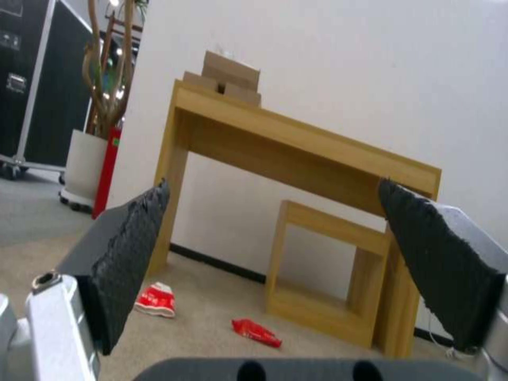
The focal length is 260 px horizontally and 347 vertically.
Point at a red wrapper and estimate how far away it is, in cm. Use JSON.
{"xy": [244, 327], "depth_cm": 106.9}
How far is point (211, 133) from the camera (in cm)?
155.7
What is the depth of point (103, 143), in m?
2.043
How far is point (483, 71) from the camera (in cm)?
188.2
